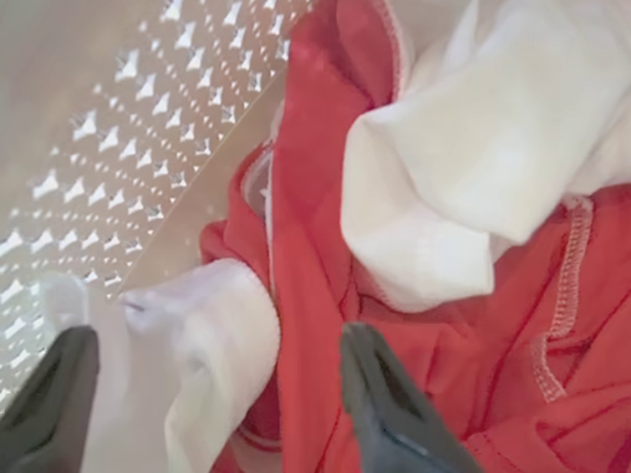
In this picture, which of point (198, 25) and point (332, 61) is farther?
point (332, 61)

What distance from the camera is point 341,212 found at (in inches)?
5.93

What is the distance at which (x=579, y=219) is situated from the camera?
0.200 metres

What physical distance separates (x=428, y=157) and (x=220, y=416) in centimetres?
7.6

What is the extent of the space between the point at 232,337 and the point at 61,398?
0.065 metres

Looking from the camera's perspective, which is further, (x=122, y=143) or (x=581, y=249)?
(x=581, y=249)

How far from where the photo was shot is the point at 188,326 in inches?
5.54

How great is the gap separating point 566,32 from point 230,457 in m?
0.136

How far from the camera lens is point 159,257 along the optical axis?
179 mm

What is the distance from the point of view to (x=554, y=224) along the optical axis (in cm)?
20.1

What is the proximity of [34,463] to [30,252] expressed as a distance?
0.046m

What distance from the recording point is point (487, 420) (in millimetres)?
188

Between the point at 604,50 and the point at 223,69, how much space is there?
0.091 metres

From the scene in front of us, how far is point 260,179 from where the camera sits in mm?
175

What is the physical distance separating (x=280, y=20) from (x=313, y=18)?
0.58 inches

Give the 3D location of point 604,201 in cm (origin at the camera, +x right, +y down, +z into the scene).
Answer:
(8.7, -1.1, 19.8)

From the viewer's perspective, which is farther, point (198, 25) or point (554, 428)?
point (554, 428)

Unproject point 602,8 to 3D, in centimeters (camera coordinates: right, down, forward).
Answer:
(7.3, -5.8, 16.7)

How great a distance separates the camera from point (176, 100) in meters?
0.129

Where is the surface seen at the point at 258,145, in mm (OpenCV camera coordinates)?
(-18, -28, 185)

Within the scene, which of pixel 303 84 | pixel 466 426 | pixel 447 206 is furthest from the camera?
pixel 466 426

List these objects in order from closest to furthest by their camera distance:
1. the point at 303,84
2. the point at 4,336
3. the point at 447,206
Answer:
the point at 4,336, the point at 447,206, the point at 303,84

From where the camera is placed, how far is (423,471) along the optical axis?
0.077 metres
